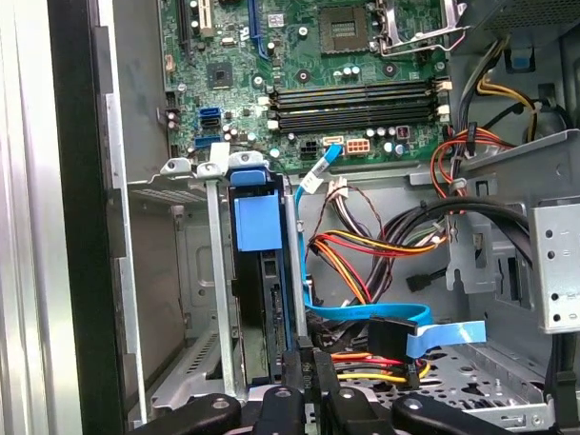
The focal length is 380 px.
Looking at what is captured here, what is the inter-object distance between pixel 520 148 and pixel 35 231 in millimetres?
399

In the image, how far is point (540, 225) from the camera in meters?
0.181

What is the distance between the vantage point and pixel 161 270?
0.286 metres

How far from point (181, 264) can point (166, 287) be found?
48 mm

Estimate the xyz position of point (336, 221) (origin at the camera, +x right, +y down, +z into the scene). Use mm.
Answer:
(41, 3, 336)

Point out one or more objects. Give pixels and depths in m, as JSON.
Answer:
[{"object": "green motherboard", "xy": [295, 75], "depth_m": 0.330}]

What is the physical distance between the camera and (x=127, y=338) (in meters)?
0.172

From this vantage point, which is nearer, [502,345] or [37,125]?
[502,345]

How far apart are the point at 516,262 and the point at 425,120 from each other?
14.8 centimetres

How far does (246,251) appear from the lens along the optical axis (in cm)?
18.8

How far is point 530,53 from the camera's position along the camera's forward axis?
1.125 ft

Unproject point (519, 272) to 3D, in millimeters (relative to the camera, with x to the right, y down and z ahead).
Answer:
(199, 48, 325)

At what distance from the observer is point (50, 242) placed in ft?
1.129

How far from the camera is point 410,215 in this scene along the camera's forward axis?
0.292 m

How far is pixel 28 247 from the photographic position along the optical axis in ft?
1.126

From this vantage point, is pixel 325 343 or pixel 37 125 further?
pixel 37 125

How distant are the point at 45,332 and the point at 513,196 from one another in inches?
16.01

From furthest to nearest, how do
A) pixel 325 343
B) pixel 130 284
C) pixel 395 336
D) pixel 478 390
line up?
pixel 325 343 → pixel 478 390 → pixel 130 284 → pixel 395 336
